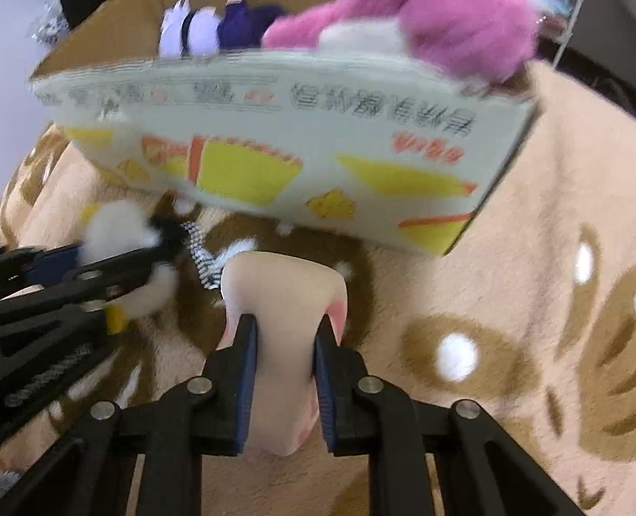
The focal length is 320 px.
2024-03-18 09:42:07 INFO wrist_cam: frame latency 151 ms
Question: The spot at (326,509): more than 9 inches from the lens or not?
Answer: no

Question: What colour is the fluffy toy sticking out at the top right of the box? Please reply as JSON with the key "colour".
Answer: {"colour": "pink"}

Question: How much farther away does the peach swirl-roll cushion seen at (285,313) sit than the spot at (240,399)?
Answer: Depth difference is 1.4 inches.

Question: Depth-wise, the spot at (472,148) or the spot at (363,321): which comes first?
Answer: It's the spot at (472,148).

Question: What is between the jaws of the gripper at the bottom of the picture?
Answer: A soft-looking peach-coloured object

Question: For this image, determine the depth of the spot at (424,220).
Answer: 5.4 inches, roughly.

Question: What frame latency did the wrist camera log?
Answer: The wrist camera logged a frame latency of 151 ms.

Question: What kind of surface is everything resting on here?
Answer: A tan and brown patterned blanket

